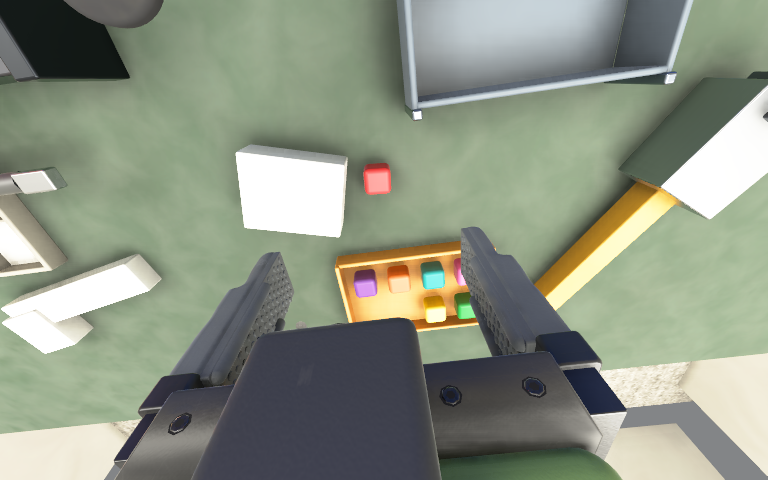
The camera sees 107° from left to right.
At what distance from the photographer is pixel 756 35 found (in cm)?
24.7

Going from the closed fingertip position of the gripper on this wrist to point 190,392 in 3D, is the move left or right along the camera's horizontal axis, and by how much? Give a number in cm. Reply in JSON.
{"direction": "left", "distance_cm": 4.2}

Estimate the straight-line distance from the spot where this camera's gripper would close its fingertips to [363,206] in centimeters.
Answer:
16.6

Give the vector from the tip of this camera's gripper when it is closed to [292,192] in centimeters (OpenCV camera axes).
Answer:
(-7.9, -5.6, 11.1)

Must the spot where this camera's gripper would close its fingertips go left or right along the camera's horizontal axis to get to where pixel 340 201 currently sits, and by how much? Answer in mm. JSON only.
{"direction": "left", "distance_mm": 35}

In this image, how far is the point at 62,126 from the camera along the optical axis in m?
0.27

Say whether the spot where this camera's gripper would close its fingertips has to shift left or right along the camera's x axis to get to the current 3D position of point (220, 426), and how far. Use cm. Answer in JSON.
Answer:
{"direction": "left", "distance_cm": 1.7}

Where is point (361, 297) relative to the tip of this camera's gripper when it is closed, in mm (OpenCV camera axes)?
(-21, 56, 184)

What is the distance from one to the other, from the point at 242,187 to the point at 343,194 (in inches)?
3.63

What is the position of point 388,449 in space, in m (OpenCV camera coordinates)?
(0.001, 0.026, 0.035)

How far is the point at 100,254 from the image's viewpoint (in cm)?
33.6

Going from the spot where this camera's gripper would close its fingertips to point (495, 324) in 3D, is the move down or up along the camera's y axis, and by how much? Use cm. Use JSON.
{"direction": "down", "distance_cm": 2.1}

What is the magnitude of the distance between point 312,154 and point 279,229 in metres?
0.08

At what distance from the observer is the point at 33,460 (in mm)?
1423

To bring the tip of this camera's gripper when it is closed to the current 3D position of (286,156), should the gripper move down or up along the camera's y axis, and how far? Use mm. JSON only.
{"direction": "up", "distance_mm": 87}

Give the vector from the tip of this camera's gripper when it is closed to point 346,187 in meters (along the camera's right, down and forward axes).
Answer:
(-0.034, -0.067, 0.146)

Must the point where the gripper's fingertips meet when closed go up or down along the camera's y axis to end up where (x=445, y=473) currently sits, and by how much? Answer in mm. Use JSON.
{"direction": "down", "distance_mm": 29}

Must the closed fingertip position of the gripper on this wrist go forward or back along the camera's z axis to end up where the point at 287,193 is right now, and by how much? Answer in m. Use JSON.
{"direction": "forward", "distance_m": 0.111}

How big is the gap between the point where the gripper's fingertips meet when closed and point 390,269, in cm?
18.5

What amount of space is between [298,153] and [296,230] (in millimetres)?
74
